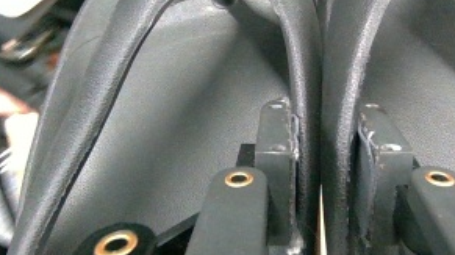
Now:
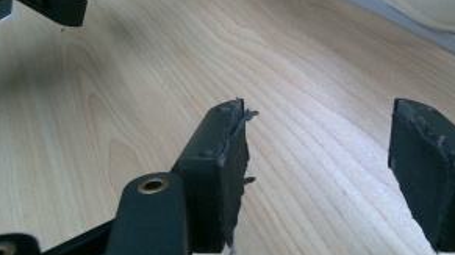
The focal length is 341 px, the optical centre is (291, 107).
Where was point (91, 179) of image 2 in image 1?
out of view
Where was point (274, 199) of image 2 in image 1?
out of view
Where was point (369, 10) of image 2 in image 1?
hidden
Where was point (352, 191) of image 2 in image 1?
out of view
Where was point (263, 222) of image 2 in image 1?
out of view
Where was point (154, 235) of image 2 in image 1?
on the gripper
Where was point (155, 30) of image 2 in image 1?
hidden
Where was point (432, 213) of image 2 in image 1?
on the gripper
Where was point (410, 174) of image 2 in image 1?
on the gripper
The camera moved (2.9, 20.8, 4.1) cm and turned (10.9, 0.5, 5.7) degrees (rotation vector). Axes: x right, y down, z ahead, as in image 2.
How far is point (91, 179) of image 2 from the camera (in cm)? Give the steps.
In image 1: out of view, so can't triangulate
Estimated depth ≈ 22.6 cm
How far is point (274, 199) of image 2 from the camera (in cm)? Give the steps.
In image 1: out of view, so can't triangulate
Estimated depth ≈ 18.3 cm
